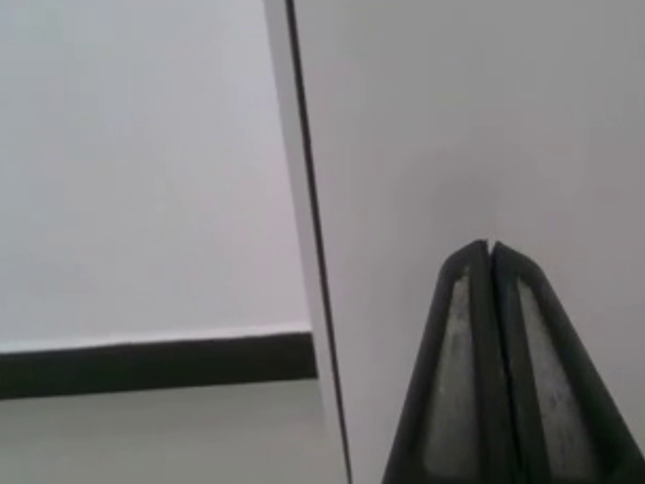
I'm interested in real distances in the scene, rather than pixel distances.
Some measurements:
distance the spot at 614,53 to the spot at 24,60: 416 mm
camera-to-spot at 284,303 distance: 652 mm
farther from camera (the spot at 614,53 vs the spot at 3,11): the spot at 3,11
